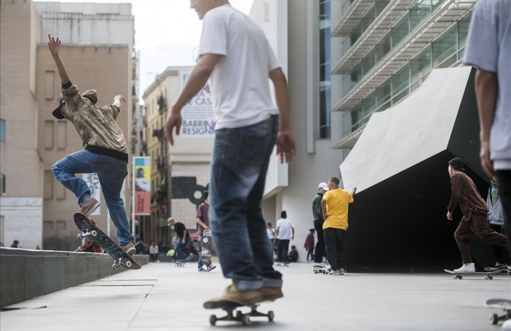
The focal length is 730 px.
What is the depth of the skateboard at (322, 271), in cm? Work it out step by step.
Edges: (313, 271), (329, 271)
Real size ≈ 34.3 cm
Size in pixels = 329 - 313 = 16 px
Distance = focal length * real size / size in pixels = 730 * 34.3 / 16 = 1564.9 cm
